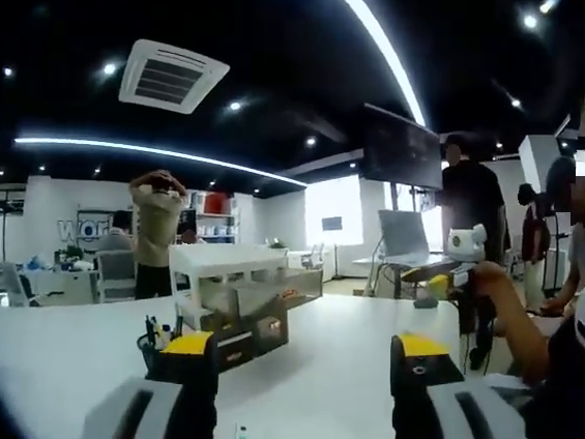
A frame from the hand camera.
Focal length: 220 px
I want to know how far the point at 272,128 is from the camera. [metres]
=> 3.46 m.
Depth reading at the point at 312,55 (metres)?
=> 1.87 m.
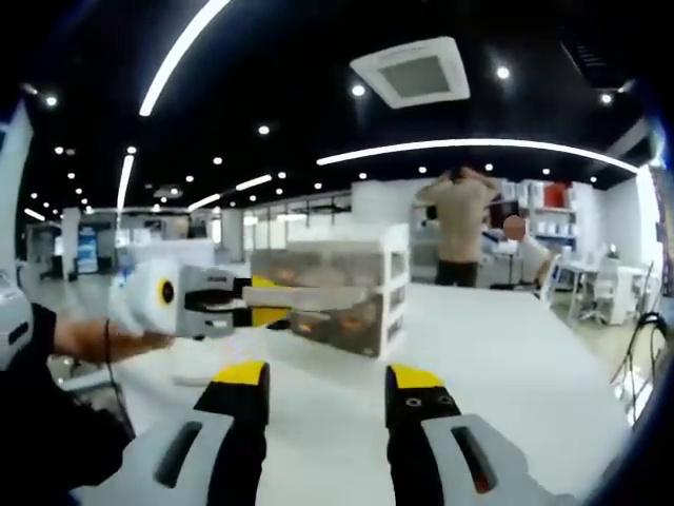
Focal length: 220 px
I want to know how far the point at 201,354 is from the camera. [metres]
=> 0.37 m.
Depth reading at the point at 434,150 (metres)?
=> 3.66 m.
